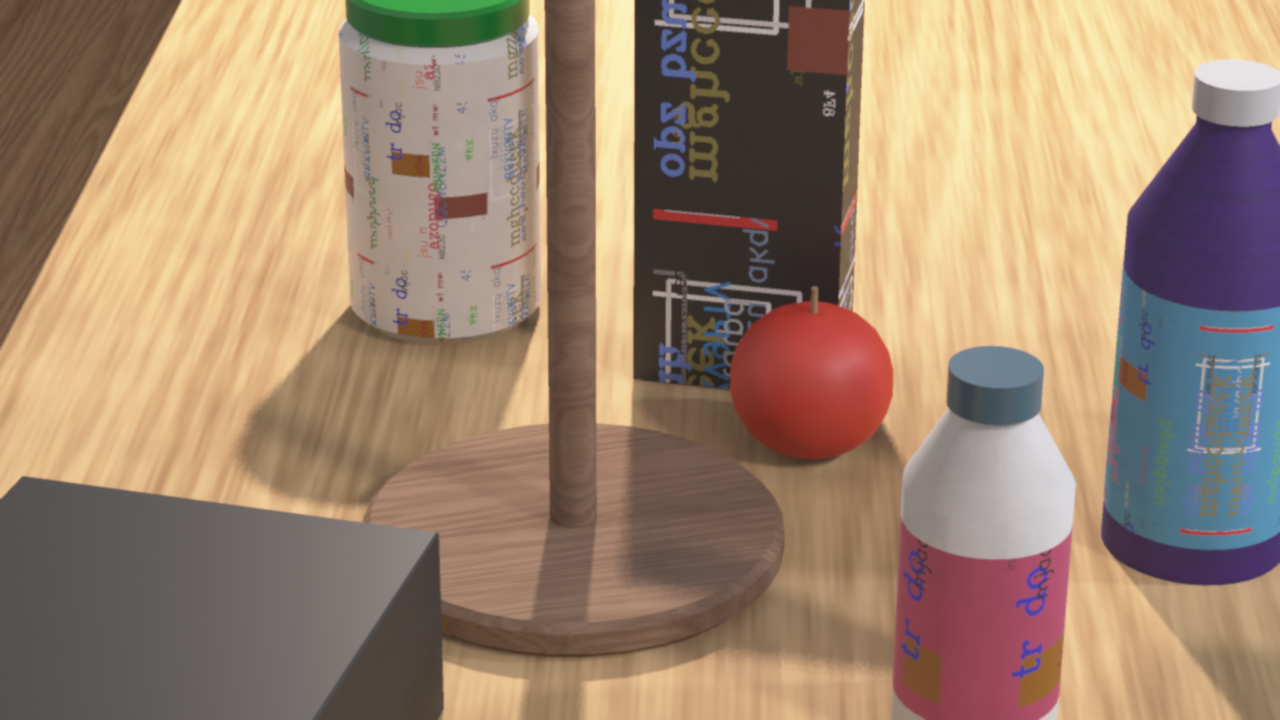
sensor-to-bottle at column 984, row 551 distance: 93.3 cm
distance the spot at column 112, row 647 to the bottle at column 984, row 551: 27.1 cm
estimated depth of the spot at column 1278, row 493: 107.0 cm
